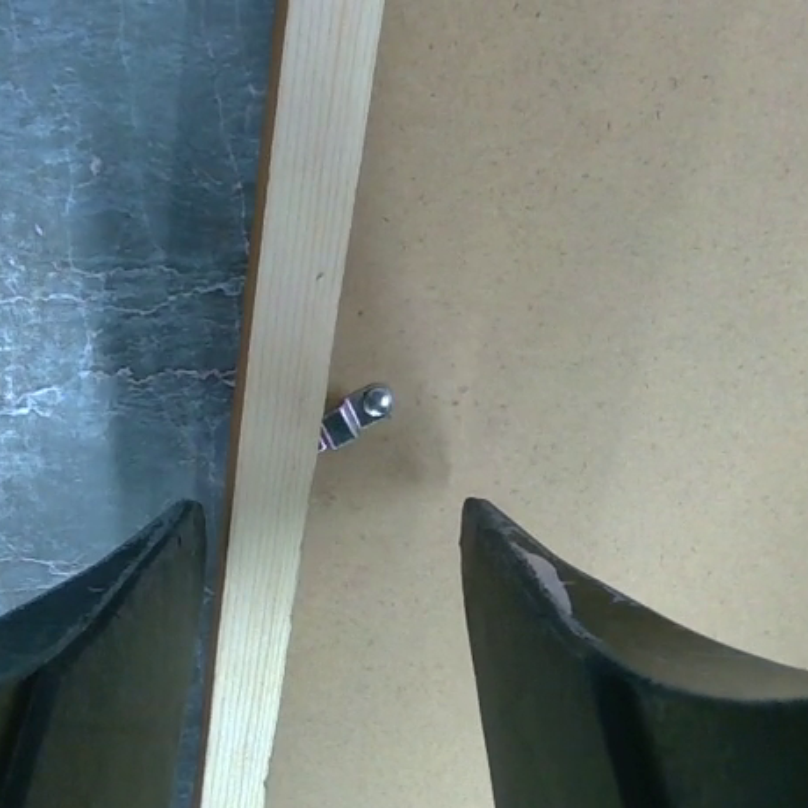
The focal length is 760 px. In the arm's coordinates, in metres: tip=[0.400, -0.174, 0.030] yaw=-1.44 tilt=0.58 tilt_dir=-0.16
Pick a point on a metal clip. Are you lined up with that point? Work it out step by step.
Metal clip: at (367, 404)
Where the gripper would land: (317, 486)
Offset right in the image ≈ 0.010 m
Offset up in the image ≈ 0.018 m
Image right, in the arm's axes = (cos(yaw), sin(yaw)) = (cos(-1.44), sin(-1.44)) = (0.130, -0.991)
Image up, in the arm's axes = (-sin(yaw), cos(yaw)) = (0.991, 0.130)
Move = offset right × image right + offset up × image up = 0.010 × (0.130, -0.991) + 0.018 × (0.991, 0.130) = (0.019, -0.008) m
New position = tip + move = (0.400, -0.174) + (0.019, -0.008) = (0.419, -0.182) m
Distance to move = √(0.019² + (-0.008)²) = 0.021 m
Lined up (within 0.02 m)? 0.021 ≥ 0.02, so no
